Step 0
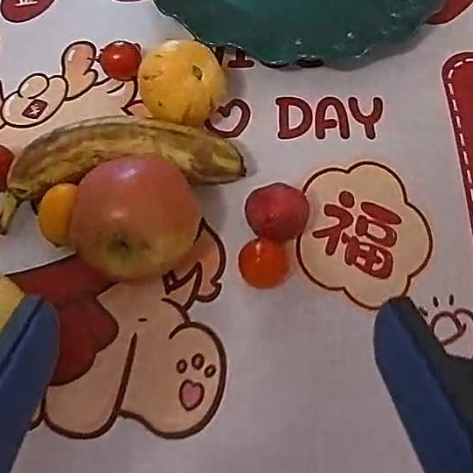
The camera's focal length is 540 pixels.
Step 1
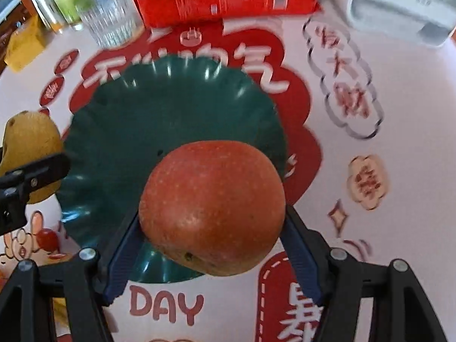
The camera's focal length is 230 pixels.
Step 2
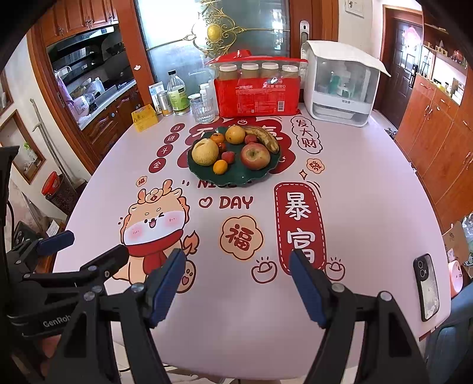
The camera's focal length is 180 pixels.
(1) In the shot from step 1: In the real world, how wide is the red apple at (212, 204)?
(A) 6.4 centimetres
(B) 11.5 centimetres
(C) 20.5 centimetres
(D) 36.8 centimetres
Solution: (A) 6.4 centimetres
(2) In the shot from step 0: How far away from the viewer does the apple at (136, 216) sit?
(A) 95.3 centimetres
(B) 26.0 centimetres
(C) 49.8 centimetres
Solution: (B) 26.0 centimetres
